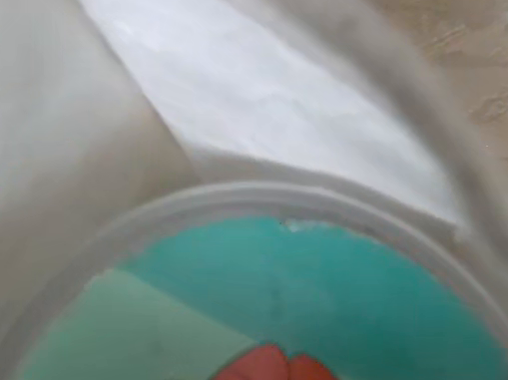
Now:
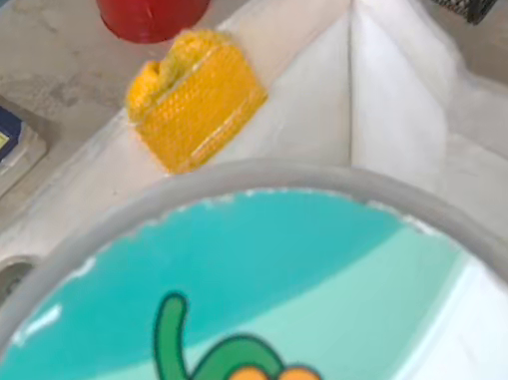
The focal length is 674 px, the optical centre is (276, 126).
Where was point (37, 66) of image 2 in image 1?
out of view
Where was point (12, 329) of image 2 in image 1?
moved
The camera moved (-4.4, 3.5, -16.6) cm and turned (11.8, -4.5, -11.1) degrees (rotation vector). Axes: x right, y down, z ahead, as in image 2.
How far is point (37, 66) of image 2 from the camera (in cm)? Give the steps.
Match in image 1: out of view, so can't triangulate
Estimated depth ≈ 52.7 cm
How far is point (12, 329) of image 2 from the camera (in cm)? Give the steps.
Match in image 1: it moved, so can't triangulate
Estimated depth ≈ 7.2 cm
